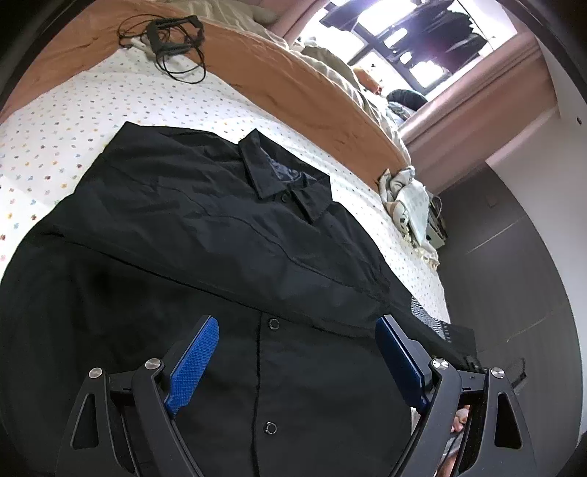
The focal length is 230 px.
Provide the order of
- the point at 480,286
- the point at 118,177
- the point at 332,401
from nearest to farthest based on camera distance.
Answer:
the point at 118,177
the point at 332,401
the point at 480,286

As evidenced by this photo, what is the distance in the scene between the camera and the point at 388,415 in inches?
9.18

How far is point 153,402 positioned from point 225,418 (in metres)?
0.12

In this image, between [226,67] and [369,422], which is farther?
[226,67]

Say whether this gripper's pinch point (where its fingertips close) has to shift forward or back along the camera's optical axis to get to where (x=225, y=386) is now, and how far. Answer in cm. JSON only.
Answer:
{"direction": "forward", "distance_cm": 2.6}

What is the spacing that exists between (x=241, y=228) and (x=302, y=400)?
0.19 metres

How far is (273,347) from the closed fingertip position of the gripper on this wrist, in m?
0.09

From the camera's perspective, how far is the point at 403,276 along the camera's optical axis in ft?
1.67

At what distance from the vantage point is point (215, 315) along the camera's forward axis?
18.6 centimetres

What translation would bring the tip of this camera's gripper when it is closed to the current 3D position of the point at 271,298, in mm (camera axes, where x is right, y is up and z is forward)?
(-23, -8, 95)

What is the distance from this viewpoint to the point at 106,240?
0.14m

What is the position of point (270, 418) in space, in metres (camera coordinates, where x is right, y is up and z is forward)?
(-0.021, -0.144, 0.161)

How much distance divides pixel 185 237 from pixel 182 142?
17.0cm

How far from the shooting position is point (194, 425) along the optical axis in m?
0.12

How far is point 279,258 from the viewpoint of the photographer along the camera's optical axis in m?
0.26

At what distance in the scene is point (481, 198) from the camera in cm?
130.6

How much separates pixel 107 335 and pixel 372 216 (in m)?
0.58

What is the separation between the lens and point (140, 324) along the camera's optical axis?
0.14 m

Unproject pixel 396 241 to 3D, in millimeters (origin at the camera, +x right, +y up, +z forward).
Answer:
(284, 38, 581)

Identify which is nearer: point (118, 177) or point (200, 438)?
point (200, 438)

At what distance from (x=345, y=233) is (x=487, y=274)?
1.46 meters

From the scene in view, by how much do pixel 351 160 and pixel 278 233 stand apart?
19.70 inches

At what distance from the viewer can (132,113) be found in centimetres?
23.1

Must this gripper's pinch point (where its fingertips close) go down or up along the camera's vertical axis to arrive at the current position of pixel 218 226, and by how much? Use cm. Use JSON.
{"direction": "up", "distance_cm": 6.5}

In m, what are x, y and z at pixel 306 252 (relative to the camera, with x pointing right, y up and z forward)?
(0.016, 0.004, 0.308)

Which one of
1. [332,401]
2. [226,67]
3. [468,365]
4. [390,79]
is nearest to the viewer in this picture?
[332,401]

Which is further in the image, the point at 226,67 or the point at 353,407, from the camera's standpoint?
the point at 226,67
